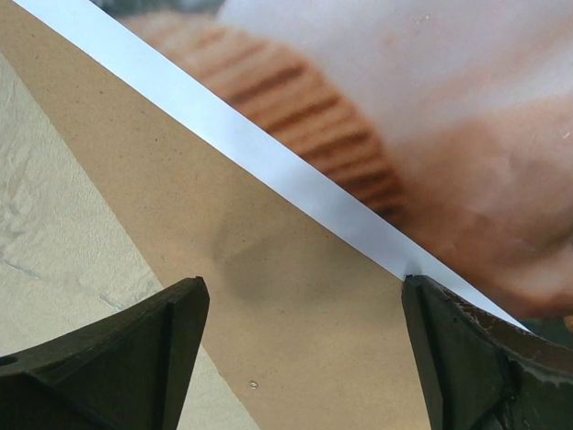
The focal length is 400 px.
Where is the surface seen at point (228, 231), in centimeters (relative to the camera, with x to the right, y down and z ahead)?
(-2.2, 0.7, 15.8)

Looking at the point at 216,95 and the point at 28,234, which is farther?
the point at 28,234

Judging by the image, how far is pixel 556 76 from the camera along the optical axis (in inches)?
3.97

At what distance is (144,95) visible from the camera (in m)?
0.140

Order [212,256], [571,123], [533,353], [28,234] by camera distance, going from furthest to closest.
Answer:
[28,234]
[212,256]
[571,123]
[533,353]

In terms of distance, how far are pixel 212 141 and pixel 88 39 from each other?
50 millimetres

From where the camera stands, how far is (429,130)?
11.8cm

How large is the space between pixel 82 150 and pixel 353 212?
106 millimetres

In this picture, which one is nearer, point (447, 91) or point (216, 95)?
point (447, 91)

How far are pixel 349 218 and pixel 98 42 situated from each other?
0.102m

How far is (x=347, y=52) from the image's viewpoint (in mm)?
114

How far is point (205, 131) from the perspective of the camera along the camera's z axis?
0.140m

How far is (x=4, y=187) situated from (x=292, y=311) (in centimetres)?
13.4

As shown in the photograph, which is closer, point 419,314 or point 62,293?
point 419,314

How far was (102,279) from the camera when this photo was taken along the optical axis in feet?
0.632

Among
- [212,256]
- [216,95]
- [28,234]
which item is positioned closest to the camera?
[216,95]

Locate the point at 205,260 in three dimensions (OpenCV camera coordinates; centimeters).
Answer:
(-3.3, 1.9, 16.9)

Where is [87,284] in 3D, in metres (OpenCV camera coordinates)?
(-0.093, 0.033, 0.197)

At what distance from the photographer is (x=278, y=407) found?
205 mm

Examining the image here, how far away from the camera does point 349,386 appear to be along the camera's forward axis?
0.183 metres

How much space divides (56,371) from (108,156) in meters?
0.101

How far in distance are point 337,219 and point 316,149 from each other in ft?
0.088

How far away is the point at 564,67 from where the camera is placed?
9.9 centimetres
